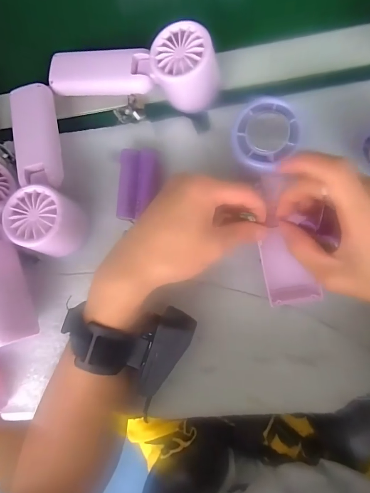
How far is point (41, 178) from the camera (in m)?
0.259
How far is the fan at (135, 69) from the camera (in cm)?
29.2
